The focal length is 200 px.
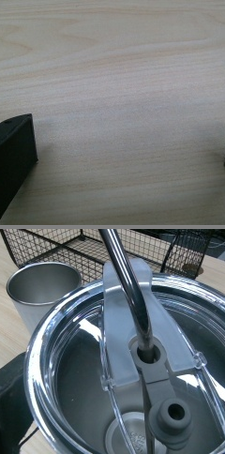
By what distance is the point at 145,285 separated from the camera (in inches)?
3.13

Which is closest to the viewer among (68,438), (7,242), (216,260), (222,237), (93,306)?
(68,438)

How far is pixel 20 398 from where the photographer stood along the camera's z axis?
0.226ft

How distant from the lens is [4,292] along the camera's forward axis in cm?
39.5

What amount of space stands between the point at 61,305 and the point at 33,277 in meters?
0.212

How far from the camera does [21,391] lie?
0.230ft

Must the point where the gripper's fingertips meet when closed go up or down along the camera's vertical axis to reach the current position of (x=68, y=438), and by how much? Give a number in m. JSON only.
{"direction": "down", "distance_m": 0.019}

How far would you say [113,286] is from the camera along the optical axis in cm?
8.0

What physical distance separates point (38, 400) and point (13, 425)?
1.0 centimetres

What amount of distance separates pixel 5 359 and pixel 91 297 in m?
0.256

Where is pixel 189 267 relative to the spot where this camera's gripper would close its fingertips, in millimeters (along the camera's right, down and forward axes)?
(155, -172, 328)

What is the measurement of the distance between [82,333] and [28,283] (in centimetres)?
21.5

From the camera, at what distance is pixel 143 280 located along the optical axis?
0.262 feet

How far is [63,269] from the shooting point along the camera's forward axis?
0.888ft

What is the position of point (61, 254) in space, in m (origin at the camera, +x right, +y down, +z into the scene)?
(-0.117, -0.201, 0.478)

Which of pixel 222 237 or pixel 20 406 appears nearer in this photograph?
pixel 20 406

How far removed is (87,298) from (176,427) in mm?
65

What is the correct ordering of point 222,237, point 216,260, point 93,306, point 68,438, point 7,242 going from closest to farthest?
point 68,438 < point 93,306 < point 7,242 < point 216,260 < point 222,237

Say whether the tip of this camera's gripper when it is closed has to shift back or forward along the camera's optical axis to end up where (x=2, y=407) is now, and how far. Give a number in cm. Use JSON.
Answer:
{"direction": "back", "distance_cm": 5.1}

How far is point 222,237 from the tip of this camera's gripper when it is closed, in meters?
2.203

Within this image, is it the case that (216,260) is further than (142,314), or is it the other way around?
(216,260)

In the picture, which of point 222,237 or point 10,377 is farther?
point 222,237

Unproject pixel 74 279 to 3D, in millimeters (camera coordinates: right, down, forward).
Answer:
(-48, -80, 264)

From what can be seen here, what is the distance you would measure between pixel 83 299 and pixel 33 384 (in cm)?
4.2

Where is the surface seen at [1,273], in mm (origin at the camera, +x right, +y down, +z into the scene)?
(-227, -140, 432)

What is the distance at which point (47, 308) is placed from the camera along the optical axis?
0.736 feet

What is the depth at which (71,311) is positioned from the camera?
89 mm
